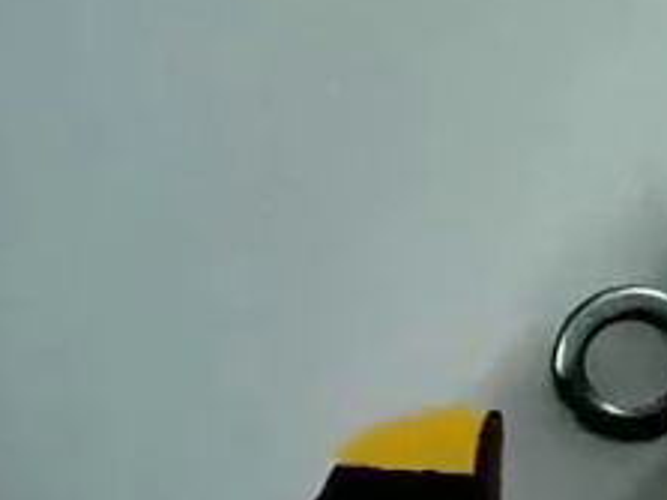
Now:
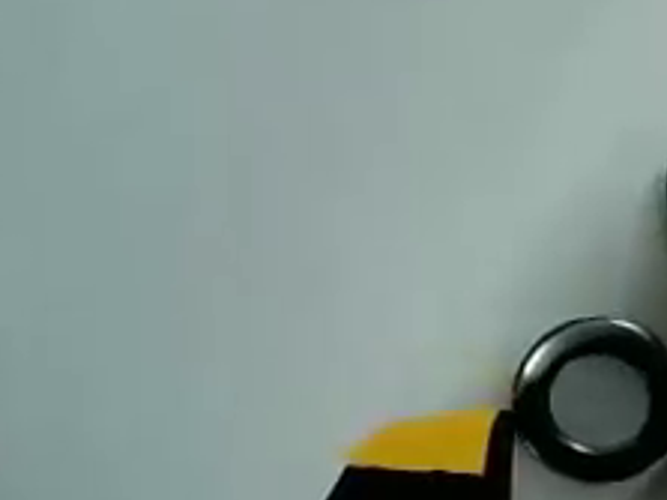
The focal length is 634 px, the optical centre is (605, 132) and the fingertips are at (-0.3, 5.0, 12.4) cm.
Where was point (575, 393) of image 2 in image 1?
[609, 357]
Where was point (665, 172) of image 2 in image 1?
out of view
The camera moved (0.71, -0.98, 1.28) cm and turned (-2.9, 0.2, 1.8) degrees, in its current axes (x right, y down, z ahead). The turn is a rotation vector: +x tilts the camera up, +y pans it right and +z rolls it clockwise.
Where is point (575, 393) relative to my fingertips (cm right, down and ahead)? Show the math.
Same point in image 1: (609, 357)
Lens distortion: significant, but it mostly cancels in the depth
Corrected for the turn = (609, 357) rotated by (2.9, -0.2, -1.8) degrees = (613, 321)
Disparity in y = 321 - 393 = -72 px
Pixels from centre = 321 - 132 = 189 px
Depth = (focal length * move down - pixels from centre * move ahead) / disparity = (634 * (-0.98) - 189 * 1.28) / (-72) = (-621.32 - 241.92) / (-72) = -863.24 / (-72) = 12.0 cm
Right of the camera: about -0.6 cm
Down from the camera: about 5.2 cm
Offset = (right, down, depth) - fingertips = (-0.6, 5.2, 12.0) - (-0.3, 5.0, 12.4) = (-0.3, 0.2, -0.4) cm
Would closing now pinch that exact spot? yes
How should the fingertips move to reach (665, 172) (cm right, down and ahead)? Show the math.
Same point in image 1: out of view, so can't triangulate
Depth by eye: about 13.4 cm
Right of the camera = (x - centre x) * depth / focal length = (665 - 605) * 13.4 / 634 = 1.3 cm
Down from the camera = (y - centre y) * depth / focal length = (172 - 132) * 13.4 / 634 = 0.8 cm
Offset = (right, down, depth) - fingertips = (1.3, 0.8, 13.4) - (-0.3, 5.0, 12.4) = (1.6, -4.2, 1.0) cm
Would closing now pinch that exact spot? no
